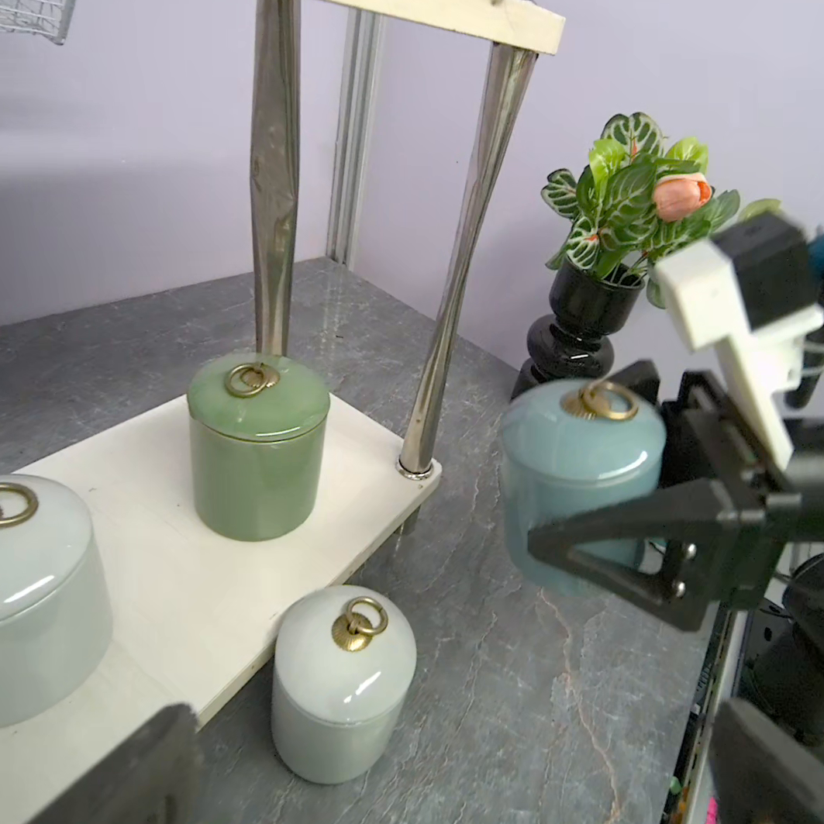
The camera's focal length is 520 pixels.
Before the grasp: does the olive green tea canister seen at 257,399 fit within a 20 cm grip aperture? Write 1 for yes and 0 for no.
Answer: 1
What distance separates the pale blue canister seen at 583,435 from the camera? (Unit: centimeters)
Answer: Somewhere near 21.5 cm.
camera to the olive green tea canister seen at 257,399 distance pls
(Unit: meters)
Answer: Depth: 0.296 m.
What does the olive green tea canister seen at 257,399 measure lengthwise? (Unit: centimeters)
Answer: It's about 10.8 cm long.
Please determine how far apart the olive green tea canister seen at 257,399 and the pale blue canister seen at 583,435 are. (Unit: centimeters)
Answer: Estimated: 18.2 cm.
